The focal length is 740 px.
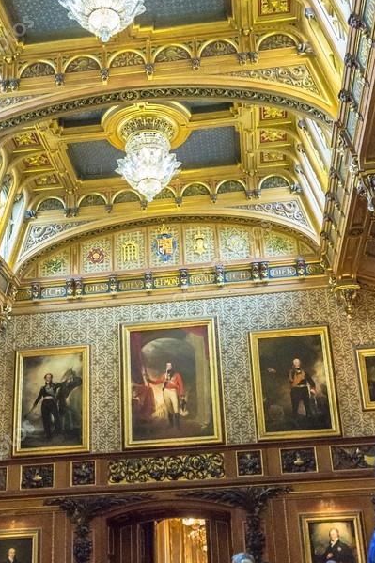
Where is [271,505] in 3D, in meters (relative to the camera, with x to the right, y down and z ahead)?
(1.73, 4.63, 15.16)

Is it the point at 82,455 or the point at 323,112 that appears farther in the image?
the point at 82,455

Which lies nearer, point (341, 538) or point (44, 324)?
point (341, 538)

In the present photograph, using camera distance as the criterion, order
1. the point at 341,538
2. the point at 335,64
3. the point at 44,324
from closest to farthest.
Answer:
1. the point at 335,64
2. the point at 341,538
3. the point at 44,324

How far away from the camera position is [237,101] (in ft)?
45.2

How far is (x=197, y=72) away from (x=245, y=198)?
551 centimetres

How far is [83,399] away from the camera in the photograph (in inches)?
664

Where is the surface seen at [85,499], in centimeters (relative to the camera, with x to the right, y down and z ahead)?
(-215, 461, 1536)

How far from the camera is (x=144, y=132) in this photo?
49.0ft

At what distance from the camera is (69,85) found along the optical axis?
1352cm

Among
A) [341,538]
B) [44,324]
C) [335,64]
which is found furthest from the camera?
[44,324]

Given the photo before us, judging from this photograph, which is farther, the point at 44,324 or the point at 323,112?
the point at 44,324

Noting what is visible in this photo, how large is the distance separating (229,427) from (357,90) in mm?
8038

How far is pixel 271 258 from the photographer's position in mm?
18064

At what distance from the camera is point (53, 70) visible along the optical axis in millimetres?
13628

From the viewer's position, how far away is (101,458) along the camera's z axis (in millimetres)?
15941

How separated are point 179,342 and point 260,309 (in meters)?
2.06

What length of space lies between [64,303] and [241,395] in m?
4.93

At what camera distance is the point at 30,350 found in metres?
17.5

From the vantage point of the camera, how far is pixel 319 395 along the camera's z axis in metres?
16.4

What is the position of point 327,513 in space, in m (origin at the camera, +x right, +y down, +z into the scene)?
(2.86, 4.74, 14.99)

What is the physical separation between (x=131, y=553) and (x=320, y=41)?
37.7 ft

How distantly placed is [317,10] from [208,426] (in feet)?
28.7
